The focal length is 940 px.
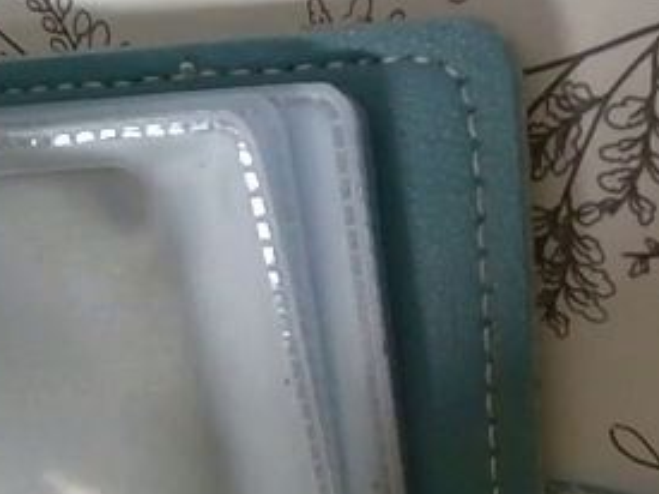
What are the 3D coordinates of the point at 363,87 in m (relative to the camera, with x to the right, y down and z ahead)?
(0.003, -0.013, 0.076)

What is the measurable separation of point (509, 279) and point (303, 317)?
0.018 metres

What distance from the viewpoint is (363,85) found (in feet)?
0.249

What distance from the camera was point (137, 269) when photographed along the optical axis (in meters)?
0.086

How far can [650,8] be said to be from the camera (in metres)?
0.070

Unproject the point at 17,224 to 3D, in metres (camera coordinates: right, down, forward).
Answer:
(-0.029, -0.002, 0.091)

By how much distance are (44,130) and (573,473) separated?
0.057 metres

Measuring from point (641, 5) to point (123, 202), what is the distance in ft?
0.153

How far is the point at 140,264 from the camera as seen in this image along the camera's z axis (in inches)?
3.38

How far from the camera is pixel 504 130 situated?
7.3cm

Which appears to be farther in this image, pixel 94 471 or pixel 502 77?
pixel 94 471

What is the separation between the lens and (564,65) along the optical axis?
0.242ft

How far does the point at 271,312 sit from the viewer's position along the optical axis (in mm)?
81

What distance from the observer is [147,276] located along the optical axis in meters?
0.086

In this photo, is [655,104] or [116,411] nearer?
[655,104]

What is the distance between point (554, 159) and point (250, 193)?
25 mm

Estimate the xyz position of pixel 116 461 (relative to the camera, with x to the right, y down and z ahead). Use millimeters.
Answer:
(-21, 21, 93)

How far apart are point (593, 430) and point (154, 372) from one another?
0.133 ft

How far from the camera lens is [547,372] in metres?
0.081
